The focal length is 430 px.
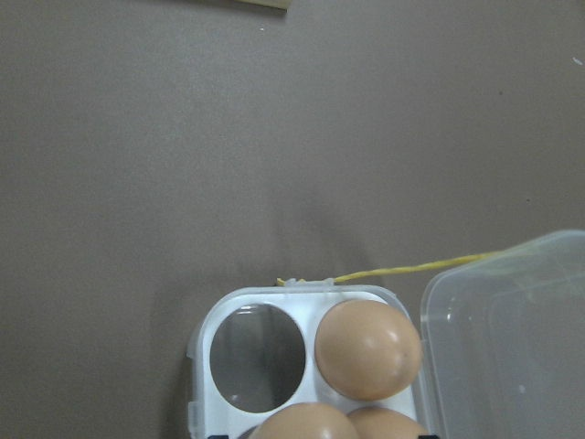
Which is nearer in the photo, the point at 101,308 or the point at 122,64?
the point at 101,308

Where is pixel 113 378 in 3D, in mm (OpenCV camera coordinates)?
(-75, 65, 177)

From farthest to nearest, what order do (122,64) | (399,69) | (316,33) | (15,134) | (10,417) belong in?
(399,69) > (316,33) > (122,64) > (15,134) > (10,417)

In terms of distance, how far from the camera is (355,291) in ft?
0.643

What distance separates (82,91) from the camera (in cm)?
21.2

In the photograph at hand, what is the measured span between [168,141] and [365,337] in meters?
0.139

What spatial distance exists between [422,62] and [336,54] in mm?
79

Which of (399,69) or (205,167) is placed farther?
(399,69)

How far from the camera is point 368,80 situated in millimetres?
298

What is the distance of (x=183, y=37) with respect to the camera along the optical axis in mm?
247

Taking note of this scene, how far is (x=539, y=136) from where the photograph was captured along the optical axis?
359mm

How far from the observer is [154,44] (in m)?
0.238

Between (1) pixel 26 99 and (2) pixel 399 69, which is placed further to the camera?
(2) pixel 399 69

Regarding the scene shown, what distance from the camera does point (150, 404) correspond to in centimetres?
17.9

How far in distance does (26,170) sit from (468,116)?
0.974 ft

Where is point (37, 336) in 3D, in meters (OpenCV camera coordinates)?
(-0.103, 0.046, 0.171)

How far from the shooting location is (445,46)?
0.348m

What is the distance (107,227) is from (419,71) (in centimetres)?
25.1

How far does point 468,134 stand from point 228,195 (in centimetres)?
20.0

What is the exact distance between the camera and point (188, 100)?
235mm

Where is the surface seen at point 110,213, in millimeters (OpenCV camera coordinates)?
(-85, -4, 198)

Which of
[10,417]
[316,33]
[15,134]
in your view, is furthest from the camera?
[316,33]

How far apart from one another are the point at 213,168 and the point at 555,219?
269 millimetres
